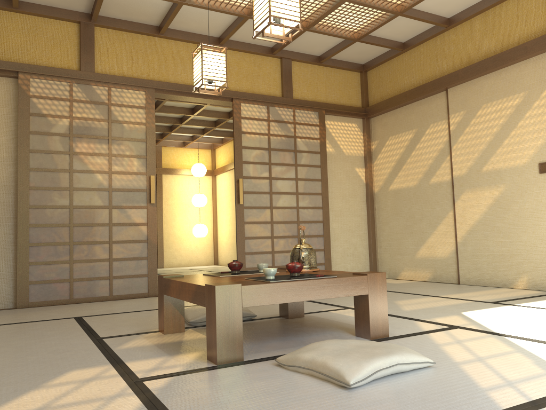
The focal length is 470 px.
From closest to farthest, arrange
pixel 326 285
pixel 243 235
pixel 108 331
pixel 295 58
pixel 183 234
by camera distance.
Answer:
pixel 326 285
pixel 108 331
pixel 243 235
pixel 295 58
pixel 183 234

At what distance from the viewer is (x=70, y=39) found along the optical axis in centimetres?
493

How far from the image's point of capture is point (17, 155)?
4511 mm

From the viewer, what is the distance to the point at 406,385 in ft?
5.65

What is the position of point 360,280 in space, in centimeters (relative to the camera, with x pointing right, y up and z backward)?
(46, -40, -251)

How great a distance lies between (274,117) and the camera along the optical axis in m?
5.90

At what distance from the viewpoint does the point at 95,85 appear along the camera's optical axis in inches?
193

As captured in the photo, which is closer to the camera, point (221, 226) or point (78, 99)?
point (78, 99)

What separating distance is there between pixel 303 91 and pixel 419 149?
5.50ft

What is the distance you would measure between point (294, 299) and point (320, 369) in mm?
514

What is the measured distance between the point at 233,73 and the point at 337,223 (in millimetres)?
2350

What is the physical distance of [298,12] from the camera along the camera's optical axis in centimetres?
287

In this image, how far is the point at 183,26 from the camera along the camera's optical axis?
535 centimetres

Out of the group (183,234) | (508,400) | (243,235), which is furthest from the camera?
(183,234)

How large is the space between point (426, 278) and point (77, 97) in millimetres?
4441

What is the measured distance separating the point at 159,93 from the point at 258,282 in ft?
11.6

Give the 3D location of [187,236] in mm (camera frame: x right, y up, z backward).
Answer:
(-2060, -769, -11455)

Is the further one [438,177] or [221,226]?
[221,226]

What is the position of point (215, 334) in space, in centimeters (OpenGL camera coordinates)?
(-26, -58, -212)

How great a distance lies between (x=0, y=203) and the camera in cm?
450

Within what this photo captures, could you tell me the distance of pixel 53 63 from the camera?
4832 mm

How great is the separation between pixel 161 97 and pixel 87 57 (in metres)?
0.88

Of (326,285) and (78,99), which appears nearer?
(326,285)
